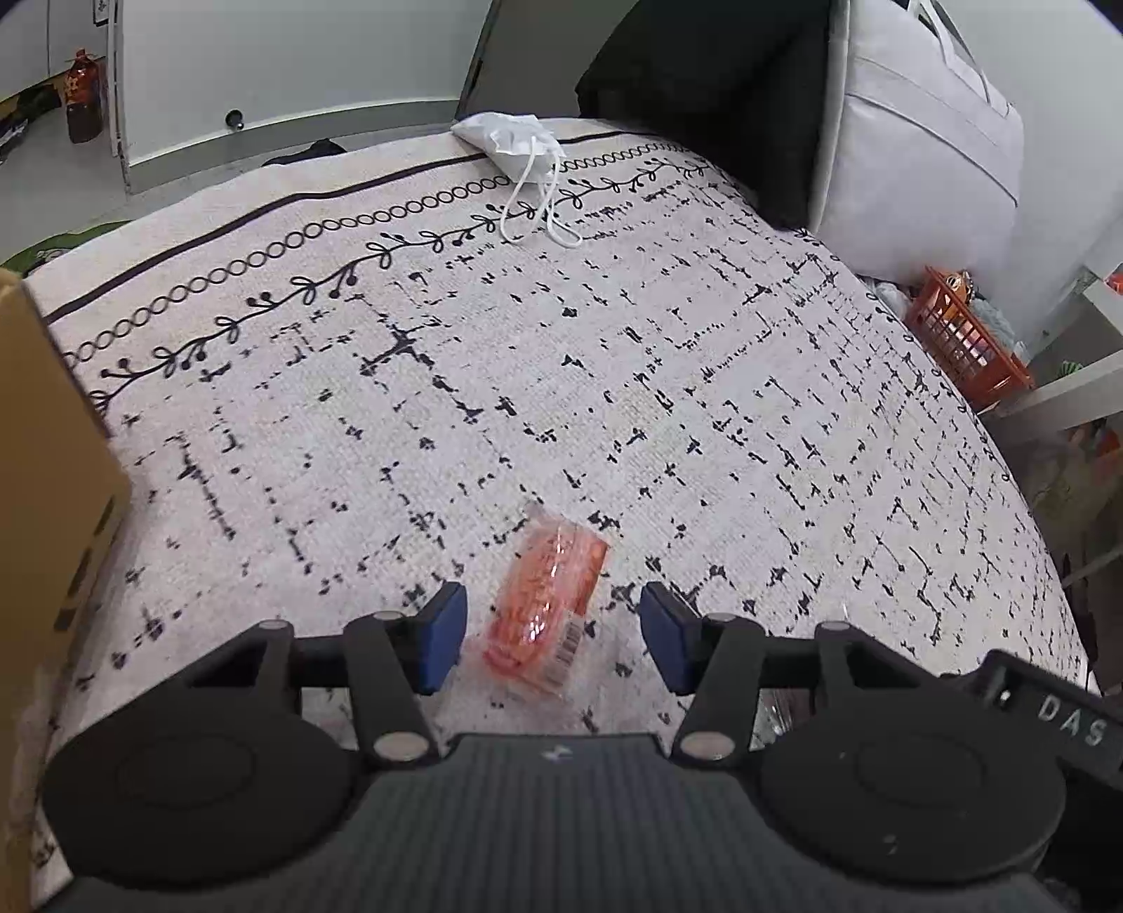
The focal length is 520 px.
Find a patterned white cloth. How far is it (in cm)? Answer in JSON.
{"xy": [632, 352], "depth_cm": 24.7}
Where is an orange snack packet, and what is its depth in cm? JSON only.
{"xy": [545, 605], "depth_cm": 16.0}
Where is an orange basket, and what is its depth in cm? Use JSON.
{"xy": [962, 338], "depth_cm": 35.1}
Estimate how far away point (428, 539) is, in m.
0.174
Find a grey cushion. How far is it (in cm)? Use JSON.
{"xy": [913, 141], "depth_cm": 31.2}
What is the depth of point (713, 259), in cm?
31.4
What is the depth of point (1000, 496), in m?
0.313
